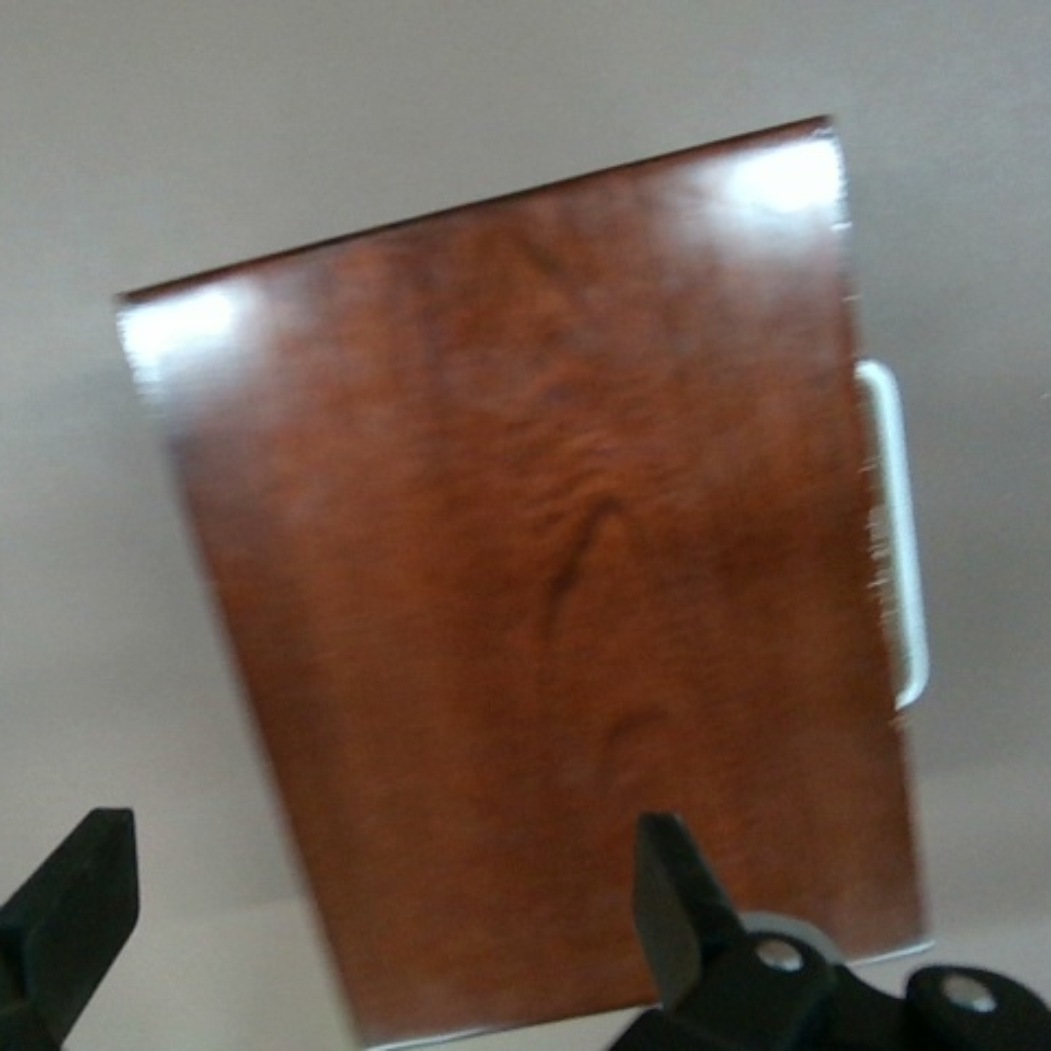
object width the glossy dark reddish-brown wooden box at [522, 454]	25 cm
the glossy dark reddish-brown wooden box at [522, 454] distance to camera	32 cm
